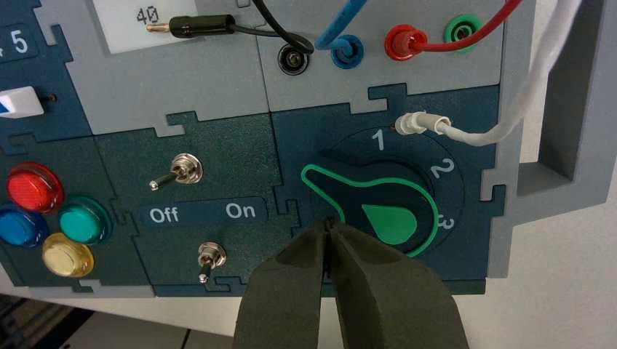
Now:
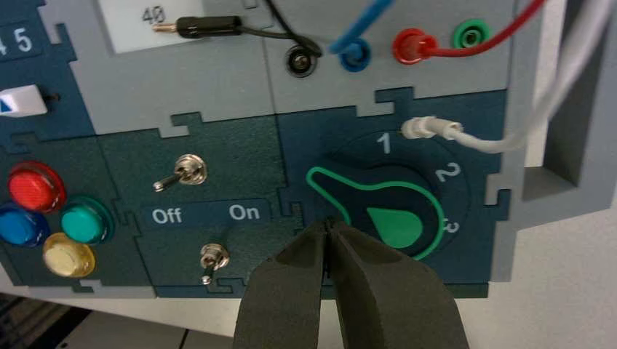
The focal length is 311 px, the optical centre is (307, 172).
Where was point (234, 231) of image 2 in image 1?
[231, 230]
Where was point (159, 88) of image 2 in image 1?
[154, 87]
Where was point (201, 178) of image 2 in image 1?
[197, 177]
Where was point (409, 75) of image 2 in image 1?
[402, 72]
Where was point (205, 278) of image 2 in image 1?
[202, 276]
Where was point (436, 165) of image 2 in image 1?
[431, 161]
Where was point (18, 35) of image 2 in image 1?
[14, 37]
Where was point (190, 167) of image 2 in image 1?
[186, 166]
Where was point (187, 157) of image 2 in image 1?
[183, 156]
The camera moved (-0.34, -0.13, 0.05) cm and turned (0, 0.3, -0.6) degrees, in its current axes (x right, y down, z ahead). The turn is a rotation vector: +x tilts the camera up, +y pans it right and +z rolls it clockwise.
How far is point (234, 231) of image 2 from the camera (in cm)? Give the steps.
Match in image 1: (231, 230)
Lens distortion: small
Corrected for the turn = (231, 230) rotated by (0, -0.3, 0.6) degrees = (229, 229)
Parallax in x = 229 - 234 = -5 px, too small to triangulate
Depth ≈ 17.2 cm
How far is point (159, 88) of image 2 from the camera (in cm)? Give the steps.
Match in image 1: (154, 87)
Lens distortion: small
Corrected for the turn = (154, 87) rotated by (0, -0.3, 0.6) degrees = (153, 85)
Parallax in x = 153 - 159 = -6 px, too small to triangulate
Depth ≈ 15.0 cm
